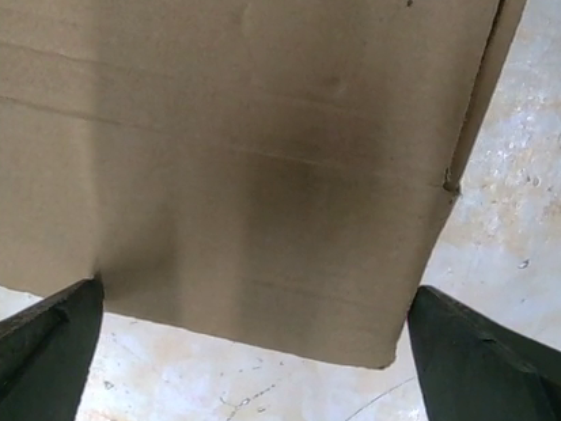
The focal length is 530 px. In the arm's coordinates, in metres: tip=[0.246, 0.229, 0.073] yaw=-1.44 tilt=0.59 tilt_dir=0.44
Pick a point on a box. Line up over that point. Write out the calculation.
Box: at (209, 102)
Going straight down, the gripper lands at: (248, 300)
Gap right in the picture ≈ -0.006 m
Gap up in the picture ≈ 0.055 m
Picture right, in the arm's axes = (cos(yaw), sin(yaw)) = (cos(-1.44), sin(-1.44)) = (0.130, -0.991)
Picture up, in the arm's axes = (-sin(yaw), cos(yaw)) = (0.991, 0.130)
Move = gap right × picture right + gap up × picture up = -0.006 × (0.130, -0.991) + 0.055 × (0.991, 0.130) = (0.054, 0.013) m
Goal = tip + move = (0.246, 0.229) + (0.054, 0.013) = (0.300, 0.242) m
Length of the move = √(0.054² + 0.013²) = 0.056 m
Lined up before moving (within 0.02 m)? 0.056 ≥ 0.02, so no
